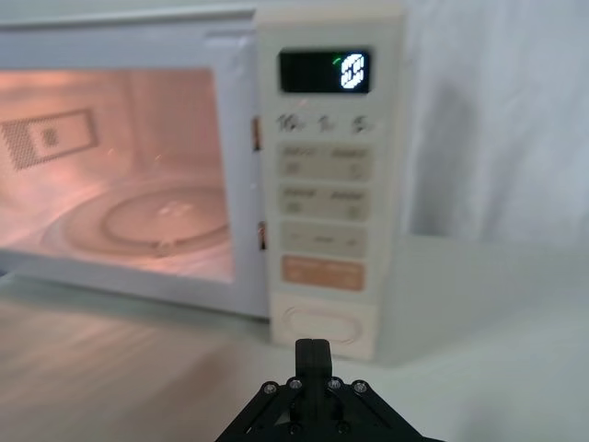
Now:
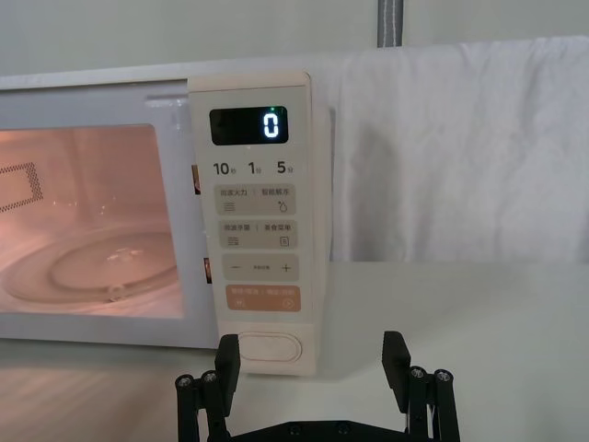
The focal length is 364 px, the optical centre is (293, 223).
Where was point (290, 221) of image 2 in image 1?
[362, 189]
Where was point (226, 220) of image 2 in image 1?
[288, 183]
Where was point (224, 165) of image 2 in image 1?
[290, 119]
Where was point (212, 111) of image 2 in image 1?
[281, 53]
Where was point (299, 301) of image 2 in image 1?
[362, 280]
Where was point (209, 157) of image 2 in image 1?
[274, 108]
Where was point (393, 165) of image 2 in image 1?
[470, 130]
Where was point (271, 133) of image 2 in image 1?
[349, 82]
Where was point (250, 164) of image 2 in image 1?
[322, 119]
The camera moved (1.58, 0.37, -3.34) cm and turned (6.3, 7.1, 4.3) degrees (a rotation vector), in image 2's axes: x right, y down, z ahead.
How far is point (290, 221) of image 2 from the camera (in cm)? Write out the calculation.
In image 1: (362, 189)
Lens distortion: small
With the camera's turn undone = (362, 189) rotated by (-6.3, -7.1, -4.3) degrees = (315, 226)
Shift in x = 315 - 290 = 25 px
Pixels from centre = 315 - 293 = 22 px
Depth = (focal length * move right - pixels from centre * move ahead) / shift = (364 * 1.58 - 22 * (-3.34)) / 25 = (575.12 - (-73.48)) / 25 = 648.6 / 25 = 25.9 cm
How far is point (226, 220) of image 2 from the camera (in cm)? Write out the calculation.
In image 1: (288, 183)
Lens distortion: small
With the camera's turn undone = (288, 183) rotated by (-6.3, -7.1, -4.3) degrees = (241, 225)
Shift in x = 241 - 226 = 15 px
Pixels from centre = 241 - 293 = -52 px
Depth = (focal length * move right - pixels from centre * move ahead) / shift = (364 * 1.58 - (-52) * (-3.34)) / 15 = (575.12 - 173.68) / 15 = 401.44 / 15 = 26.8 cm
